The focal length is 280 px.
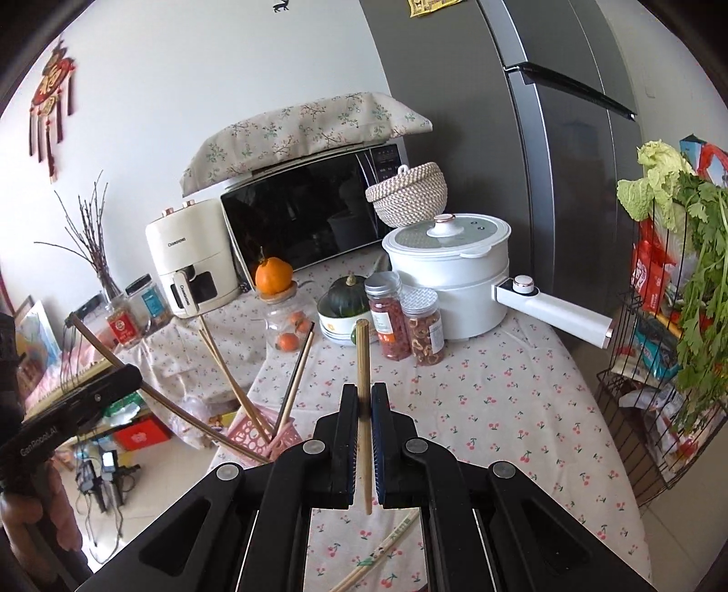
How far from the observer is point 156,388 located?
2.194 ft

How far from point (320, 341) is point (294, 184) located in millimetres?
364

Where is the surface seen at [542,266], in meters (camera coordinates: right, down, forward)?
(0.413, -0.127, 0.556)

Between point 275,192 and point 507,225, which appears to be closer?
point 507,225

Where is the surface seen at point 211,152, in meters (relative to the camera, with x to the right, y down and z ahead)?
(-0.329, -0.356, 0.450)

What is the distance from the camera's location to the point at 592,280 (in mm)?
621

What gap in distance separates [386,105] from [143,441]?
1406mm

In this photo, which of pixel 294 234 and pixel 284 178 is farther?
pixel 294 234

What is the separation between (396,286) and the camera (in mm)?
430

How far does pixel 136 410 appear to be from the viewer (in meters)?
0.647

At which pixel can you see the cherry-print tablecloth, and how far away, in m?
(477, 401), 0.372 m

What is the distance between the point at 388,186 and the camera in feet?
1.583

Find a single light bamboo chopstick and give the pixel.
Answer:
(363, 392)

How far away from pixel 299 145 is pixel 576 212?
2.155 ft

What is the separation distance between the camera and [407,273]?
44.8cm

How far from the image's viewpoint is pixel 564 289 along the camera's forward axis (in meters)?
0.569

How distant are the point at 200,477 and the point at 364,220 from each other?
0.920 meters

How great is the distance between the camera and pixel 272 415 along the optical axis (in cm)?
31.9

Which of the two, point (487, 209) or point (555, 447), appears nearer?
point (555, 447)

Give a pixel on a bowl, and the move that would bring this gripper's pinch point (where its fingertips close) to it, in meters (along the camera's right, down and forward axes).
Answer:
[339, 323], offset (-0.051, -0.031, 0.386)
